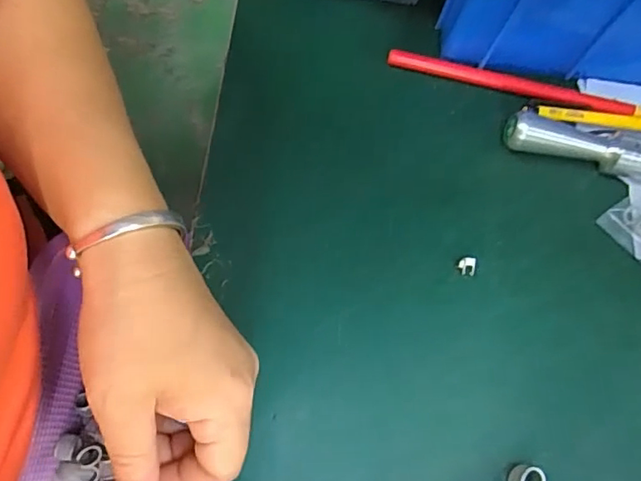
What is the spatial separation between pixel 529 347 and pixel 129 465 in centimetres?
21.2

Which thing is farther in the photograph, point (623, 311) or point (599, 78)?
point (599, 78)

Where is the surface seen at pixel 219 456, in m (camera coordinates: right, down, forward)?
(-0.041, 0.087, 0.204)

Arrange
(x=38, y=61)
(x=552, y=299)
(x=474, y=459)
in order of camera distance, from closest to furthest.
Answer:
(x=38, y=61) < (x=474, y=459) < (x=552, y=299)

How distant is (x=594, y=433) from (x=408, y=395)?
0.322ft

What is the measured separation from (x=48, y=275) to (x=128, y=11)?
3.758 feet

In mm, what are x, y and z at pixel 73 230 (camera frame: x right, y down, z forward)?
(-99, -4, 201)

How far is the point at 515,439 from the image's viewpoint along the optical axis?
10.81 inches

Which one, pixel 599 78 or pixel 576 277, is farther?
pixel 599 78

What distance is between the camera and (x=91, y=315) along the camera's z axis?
0.633ft

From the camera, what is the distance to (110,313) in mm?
191

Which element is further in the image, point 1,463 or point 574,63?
point 574,63

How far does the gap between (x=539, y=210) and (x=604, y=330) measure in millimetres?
75

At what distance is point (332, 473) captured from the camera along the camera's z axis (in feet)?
0.845

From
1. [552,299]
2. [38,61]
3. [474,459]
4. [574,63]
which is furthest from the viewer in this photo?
[574,63]

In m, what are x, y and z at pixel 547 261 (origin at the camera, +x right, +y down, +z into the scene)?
(0.129, 0.012, 0.309)

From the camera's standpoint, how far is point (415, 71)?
34.1 cm

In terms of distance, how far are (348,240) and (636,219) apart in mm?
169

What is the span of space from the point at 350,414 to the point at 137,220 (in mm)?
146

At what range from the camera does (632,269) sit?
31.2cm

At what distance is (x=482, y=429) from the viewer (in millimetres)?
275

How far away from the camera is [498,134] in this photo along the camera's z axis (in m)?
0.327

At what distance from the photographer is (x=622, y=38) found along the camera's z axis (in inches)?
12.34
